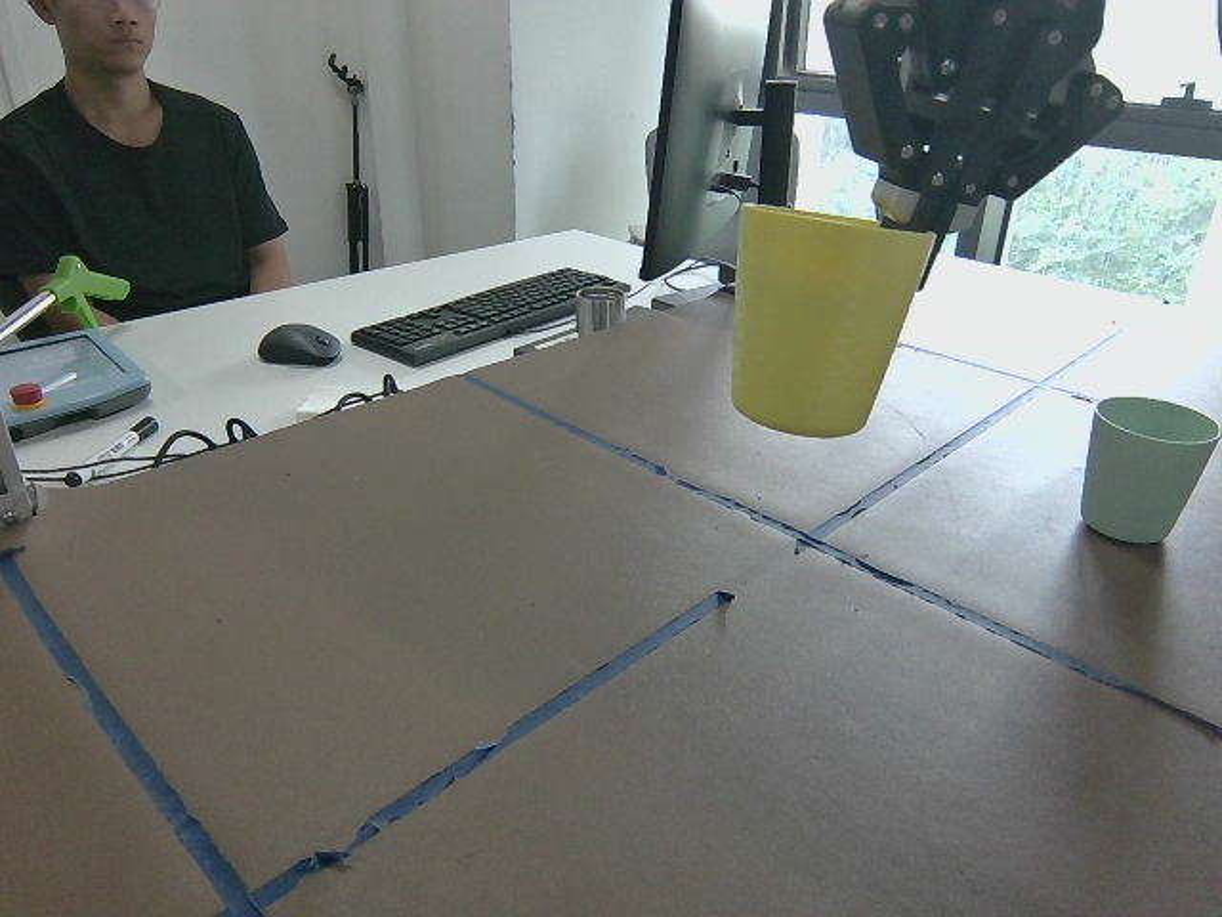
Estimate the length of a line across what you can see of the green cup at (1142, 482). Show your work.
Physical size ≈ 10.0 cm
Edge pixels: (1128, 540), (1162, 401)
Apparent size = √((1162 − 1128)² + (540 − 401)²) = 143 px
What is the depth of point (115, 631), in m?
0.507
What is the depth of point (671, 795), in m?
0.407
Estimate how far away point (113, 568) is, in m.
0.562
